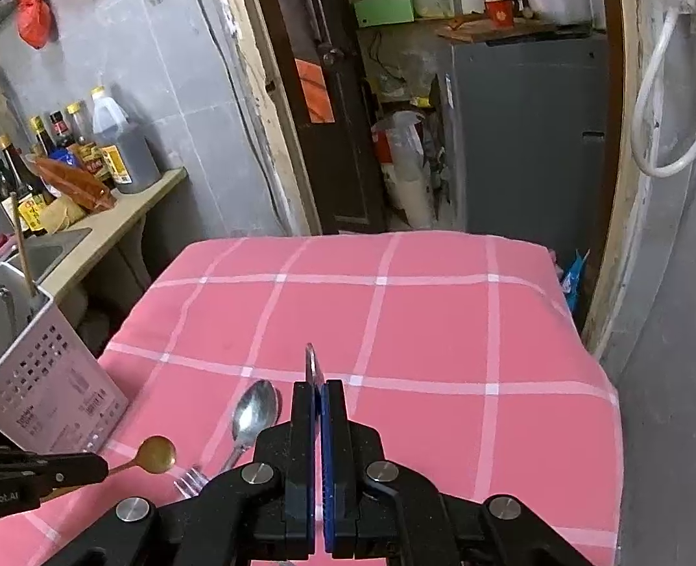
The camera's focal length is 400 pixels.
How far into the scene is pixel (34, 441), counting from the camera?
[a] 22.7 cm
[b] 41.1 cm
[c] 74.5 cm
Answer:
[a]
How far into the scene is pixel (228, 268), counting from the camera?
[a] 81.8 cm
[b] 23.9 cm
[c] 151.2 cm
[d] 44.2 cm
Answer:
[d]
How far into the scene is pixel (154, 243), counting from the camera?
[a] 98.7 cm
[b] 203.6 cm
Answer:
[a]
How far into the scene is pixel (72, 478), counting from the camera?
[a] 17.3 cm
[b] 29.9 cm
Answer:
[a]
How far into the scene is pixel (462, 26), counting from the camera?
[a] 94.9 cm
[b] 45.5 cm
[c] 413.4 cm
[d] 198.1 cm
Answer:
[a]
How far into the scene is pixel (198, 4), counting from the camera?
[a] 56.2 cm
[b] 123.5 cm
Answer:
[a]
